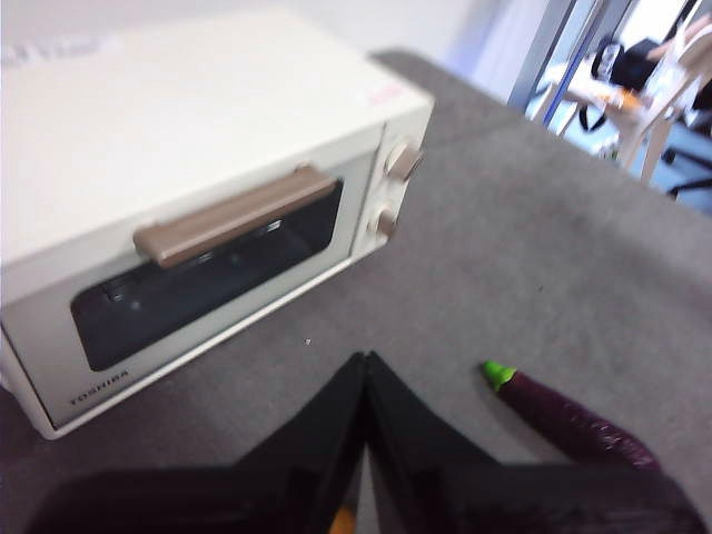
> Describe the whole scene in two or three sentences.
A white appliance with a brown handle, two knobs and a dark window stands on a gray surface. A dark purple, elongated object with a bright green end lies to the right of the gripper, and a bit of something orange shows near the gripper at the bottom. In the upper right background there is a blurry area with light-colored furniture and dark items.
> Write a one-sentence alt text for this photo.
A white toaster oven sits on a dark gray surface near a purple toy vegetable with a green tip, seen from above a dark gripper.
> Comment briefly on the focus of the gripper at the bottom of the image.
Dark and blurry
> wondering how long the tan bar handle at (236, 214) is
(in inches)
5.3
